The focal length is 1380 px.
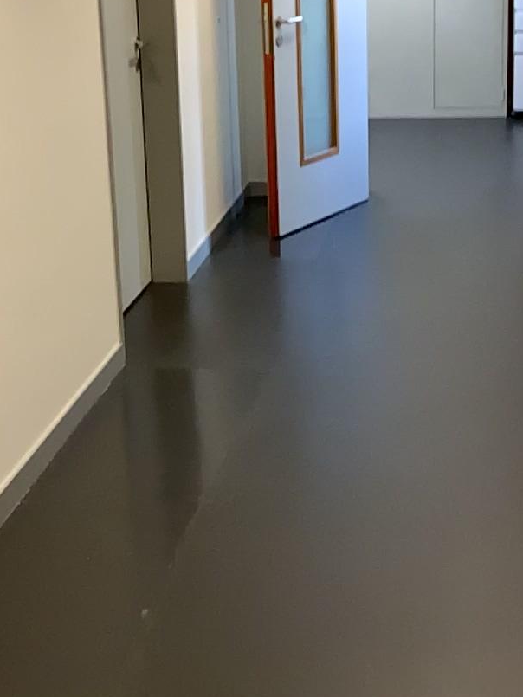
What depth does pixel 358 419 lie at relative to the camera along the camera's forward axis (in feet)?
14.1

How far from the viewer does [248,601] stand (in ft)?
10.6

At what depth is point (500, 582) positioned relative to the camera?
10.7 ft

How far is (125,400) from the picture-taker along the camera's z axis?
4.49 meters

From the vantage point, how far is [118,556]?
3.48m

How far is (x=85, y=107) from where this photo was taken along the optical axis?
4.35 m
